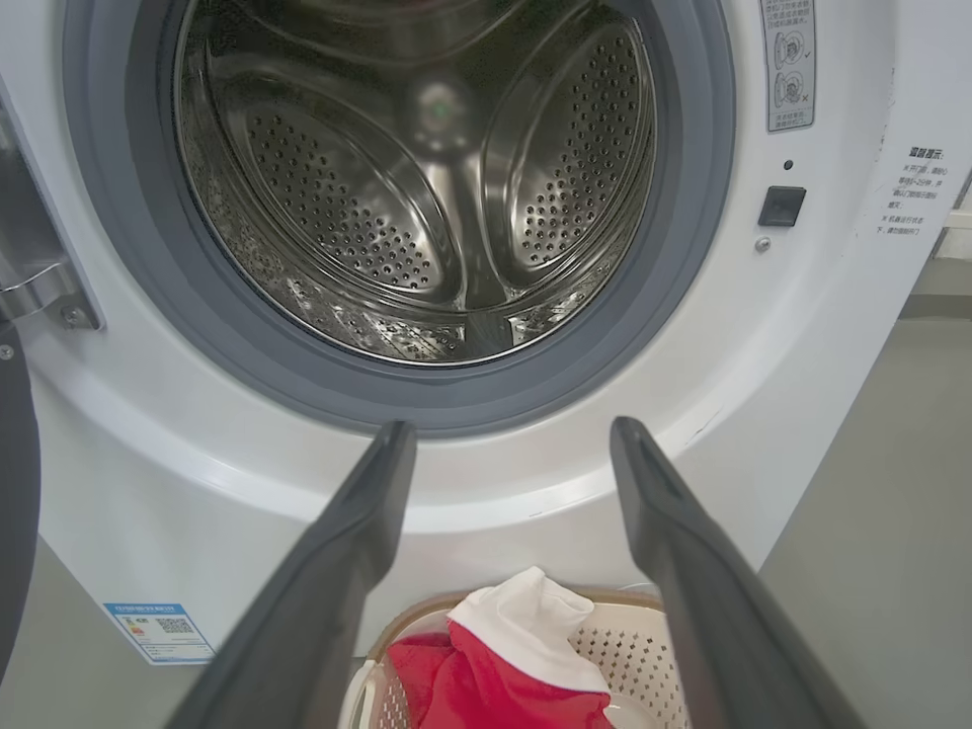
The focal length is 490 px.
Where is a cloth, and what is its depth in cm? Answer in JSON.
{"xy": [495, 674], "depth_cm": 38.1}
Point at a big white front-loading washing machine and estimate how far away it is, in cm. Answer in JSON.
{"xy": [504, 221], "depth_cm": 62.4}
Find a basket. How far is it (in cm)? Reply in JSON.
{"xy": [621, 641], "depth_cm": 45.1}
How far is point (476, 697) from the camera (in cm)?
37.7
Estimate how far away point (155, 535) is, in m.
0.372
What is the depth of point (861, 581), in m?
0.609
